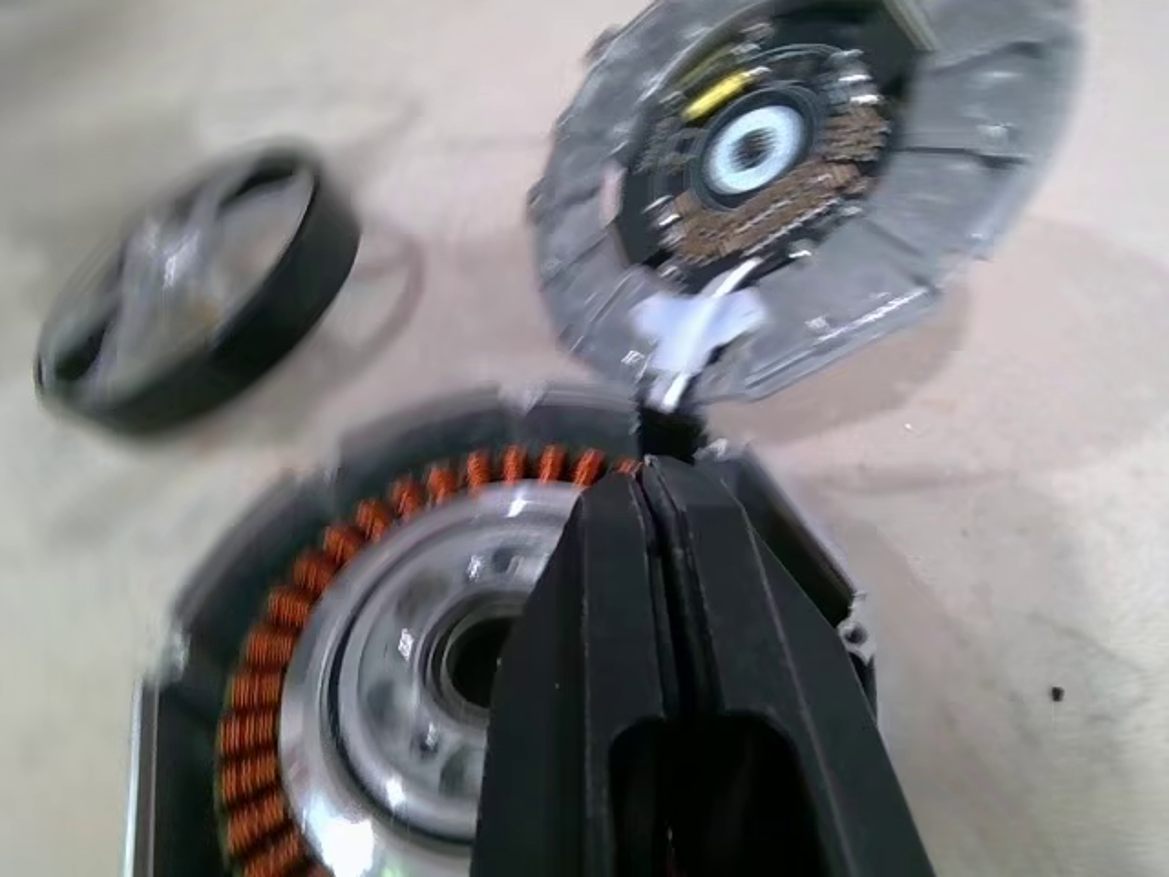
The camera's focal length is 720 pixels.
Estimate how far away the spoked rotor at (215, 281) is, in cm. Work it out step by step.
Actual size ≈ 7.4 cm
Edges: (80, 417), (324, 172)
Size in the image = √((324 - 80)² + (417 - 172)²) = 346 px
Depth = focal length × actual size / size in the image = 720 × 7.4 / 346 = 15.4 cm
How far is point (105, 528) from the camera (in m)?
0.147
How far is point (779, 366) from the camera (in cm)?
10.4
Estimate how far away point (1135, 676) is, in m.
0.106
